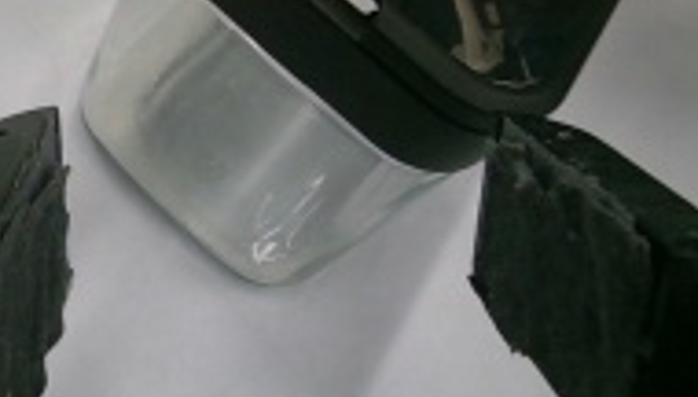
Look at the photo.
The surface at x=453, y=376 closer than 18 inches to the lens? Answer: yes
From this vantage point, how far off is the surface at x=571, y=215? No need to be exact. Write numbers in words. Answer: four inches
Any container in view? Answer: yes
